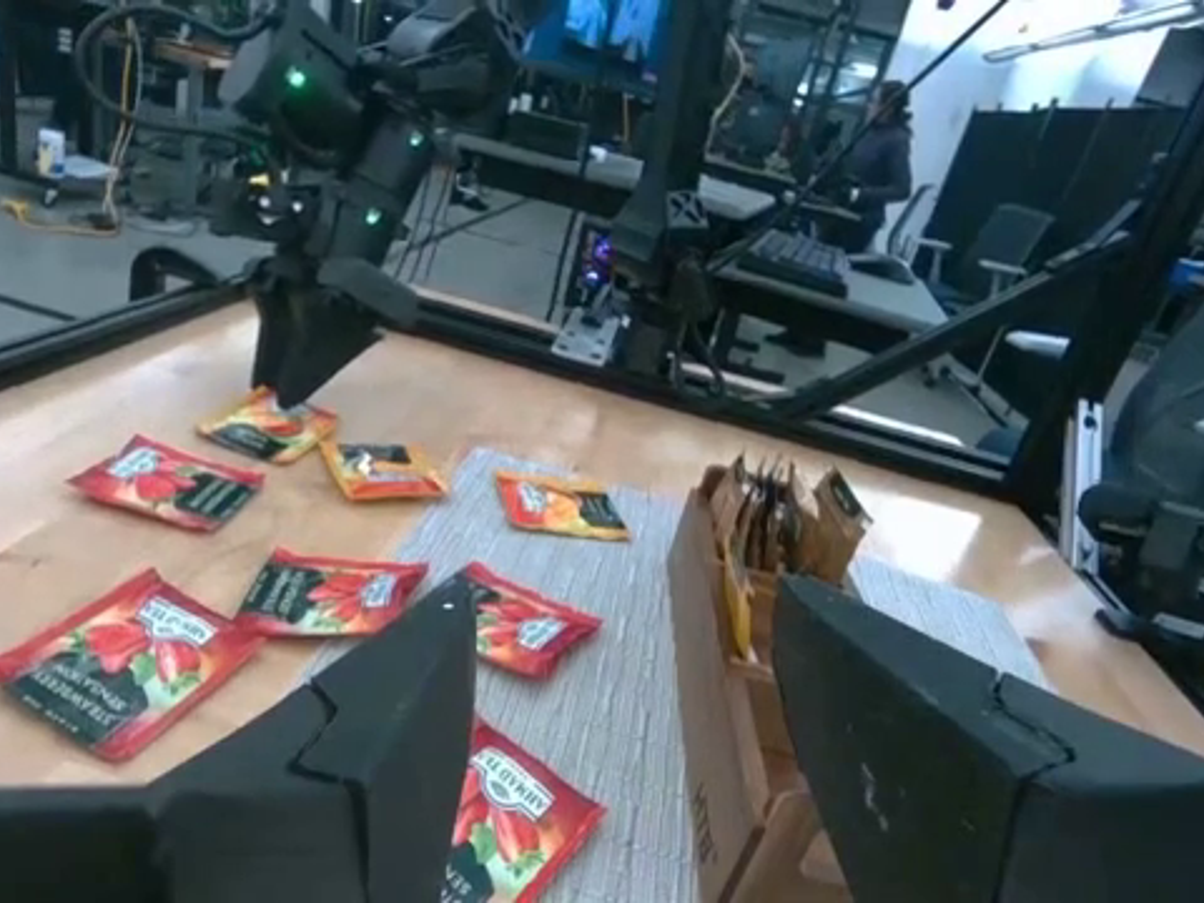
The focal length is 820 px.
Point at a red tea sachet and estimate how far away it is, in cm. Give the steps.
Pixel: (126, 663)
Opposite edges: (45, 719), (191, 601)
Span in the image = sqrt((191 - 45)^2 + (719 - 601)^2) = 188 px
Physical span: about 6.8 cm
Distance = focal length * physical span / span in the image = 820 * 6.8 / 188 = 29.7 cm
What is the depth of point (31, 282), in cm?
250.1
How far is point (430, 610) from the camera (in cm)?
9.4
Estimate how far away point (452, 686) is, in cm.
8.7
